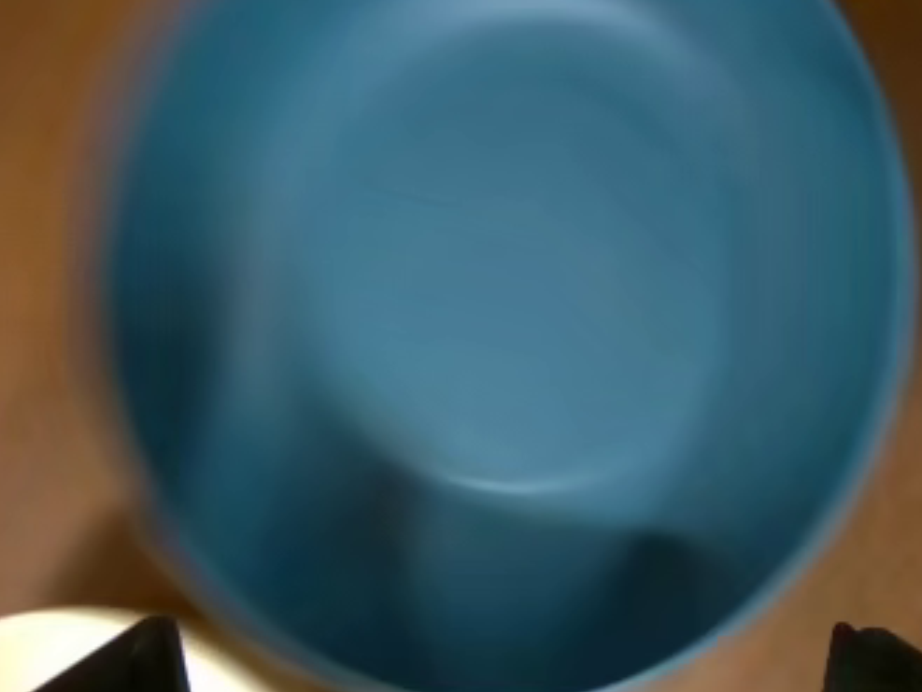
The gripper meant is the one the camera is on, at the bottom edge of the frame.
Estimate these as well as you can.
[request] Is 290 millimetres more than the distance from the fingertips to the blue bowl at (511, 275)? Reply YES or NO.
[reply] YES
